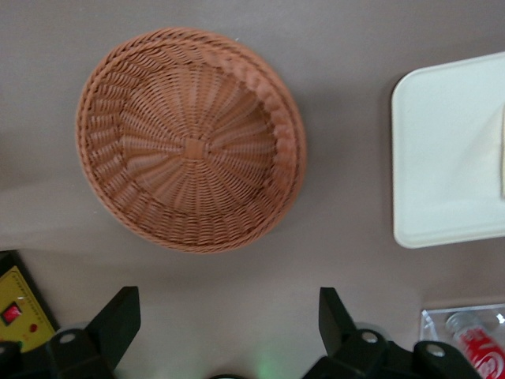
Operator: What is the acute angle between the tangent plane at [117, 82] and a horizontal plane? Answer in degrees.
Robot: 58°.
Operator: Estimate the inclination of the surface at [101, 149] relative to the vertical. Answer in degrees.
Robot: 33°.
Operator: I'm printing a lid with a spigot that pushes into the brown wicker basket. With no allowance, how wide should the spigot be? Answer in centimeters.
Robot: 27.5 centimeters.
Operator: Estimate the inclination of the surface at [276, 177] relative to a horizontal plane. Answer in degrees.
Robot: 54°.
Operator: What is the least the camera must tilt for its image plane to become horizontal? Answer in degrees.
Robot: 24°.
